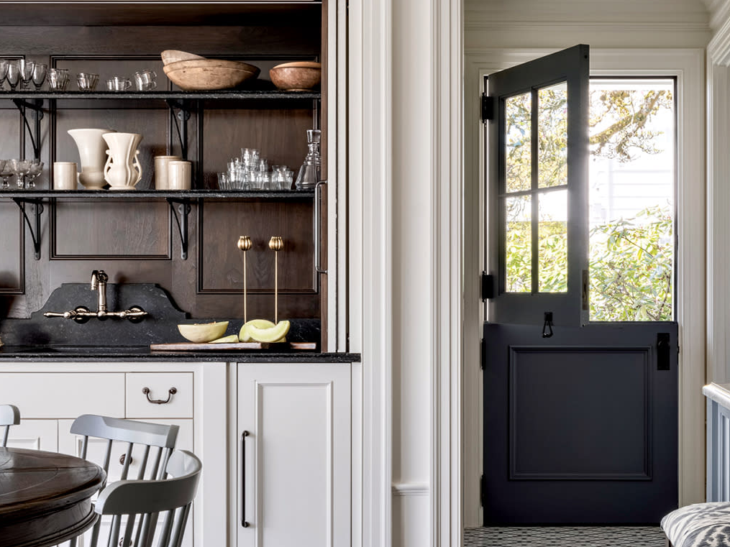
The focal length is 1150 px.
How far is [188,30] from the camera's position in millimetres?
4773

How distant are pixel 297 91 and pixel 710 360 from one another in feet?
8.49

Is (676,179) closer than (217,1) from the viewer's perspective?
No

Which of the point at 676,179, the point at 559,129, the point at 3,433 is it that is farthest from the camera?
the point at 676,179

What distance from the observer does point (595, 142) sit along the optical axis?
585 cm

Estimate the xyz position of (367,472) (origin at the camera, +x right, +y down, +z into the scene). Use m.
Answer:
(0.01, 0.70, 4.03)

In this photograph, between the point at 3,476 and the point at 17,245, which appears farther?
the point at 17,245

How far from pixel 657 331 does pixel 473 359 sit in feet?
3.13

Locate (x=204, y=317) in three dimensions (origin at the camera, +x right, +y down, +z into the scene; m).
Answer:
(-0.64, 0.18, 4.74)

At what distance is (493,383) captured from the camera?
590 centimetres

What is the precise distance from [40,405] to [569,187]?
2.06 meters

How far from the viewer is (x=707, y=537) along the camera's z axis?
221cm

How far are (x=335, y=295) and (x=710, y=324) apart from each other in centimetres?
235

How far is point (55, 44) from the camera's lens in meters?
4.83

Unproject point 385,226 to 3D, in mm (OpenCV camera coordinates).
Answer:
(76, -164, 4083)

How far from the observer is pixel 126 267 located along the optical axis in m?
4.79

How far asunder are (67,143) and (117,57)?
0.40m

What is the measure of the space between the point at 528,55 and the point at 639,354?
5.28ft

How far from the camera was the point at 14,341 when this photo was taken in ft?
15.6

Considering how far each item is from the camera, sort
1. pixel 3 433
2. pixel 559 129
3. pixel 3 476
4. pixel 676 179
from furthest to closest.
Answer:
pixel 676 179, pixel 559 129, pixel 3 433, pixel 3 476

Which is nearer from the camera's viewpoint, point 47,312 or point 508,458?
point 47,312

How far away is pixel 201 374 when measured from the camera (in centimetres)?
406

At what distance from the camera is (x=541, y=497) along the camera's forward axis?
5850mm
